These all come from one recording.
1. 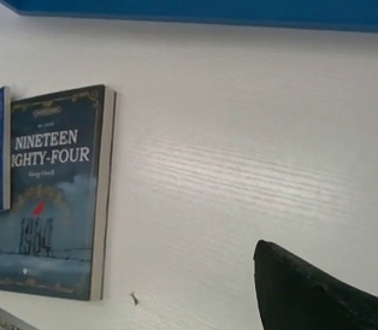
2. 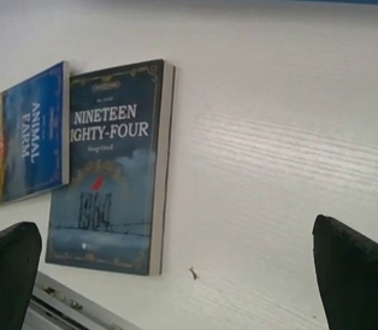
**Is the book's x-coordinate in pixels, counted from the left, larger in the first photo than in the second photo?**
No.

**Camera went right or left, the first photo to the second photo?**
Left.

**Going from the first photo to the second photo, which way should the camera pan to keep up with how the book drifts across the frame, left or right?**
Right.

